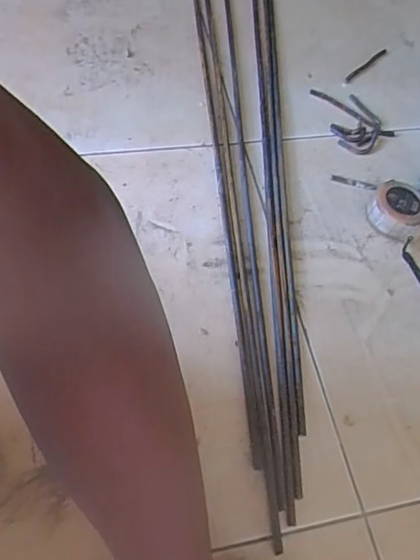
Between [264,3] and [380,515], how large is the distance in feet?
2.513

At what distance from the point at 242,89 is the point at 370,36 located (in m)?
0.248

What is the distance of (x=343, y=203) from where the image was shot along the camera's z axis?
2.235ft

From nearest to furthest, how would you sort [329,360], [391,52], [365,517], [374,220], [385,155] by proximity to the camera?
[365,517], [329,360], [374,220], [385,155], [391,52]

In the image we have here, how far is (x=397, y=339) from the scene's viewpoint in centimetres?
60.0

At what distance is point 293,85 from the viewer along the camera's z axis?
2.482ft

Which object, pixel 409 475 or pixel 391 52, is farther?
pixel 391 52

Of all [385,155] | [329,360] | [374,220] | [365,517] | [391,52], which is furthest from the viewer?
[391,52]

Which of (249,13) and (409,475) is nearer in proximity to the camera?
(409,475)

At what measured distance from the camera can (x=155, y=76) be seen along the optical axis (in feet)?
2.394

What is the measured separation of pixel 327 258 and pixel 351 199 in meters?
0.104

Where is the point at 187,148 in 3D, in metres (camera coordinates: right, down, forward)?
(-0.030, -0.178, 0.683)

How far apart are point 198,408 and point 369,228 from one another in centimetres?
32.8

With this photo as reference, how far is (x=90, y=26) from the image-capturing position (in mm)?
746

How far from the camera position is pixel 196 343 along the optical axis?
56.3 cm

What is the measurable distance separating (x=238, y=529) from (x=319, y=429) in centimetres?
13.2

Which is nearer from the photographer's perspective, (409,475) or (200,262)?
(409,475)

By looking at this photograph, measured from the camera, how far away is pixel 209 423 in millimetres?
525

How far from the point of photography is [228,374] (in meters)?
0.550

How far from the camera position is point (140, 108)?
69.3cm

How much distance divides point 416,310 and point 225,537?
1.136 ft

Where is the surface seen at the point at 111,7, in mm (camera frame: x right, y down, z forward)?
(-149, -410, 761)

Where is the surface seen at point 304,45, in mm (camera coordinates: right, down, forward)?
(147, -366, 803)
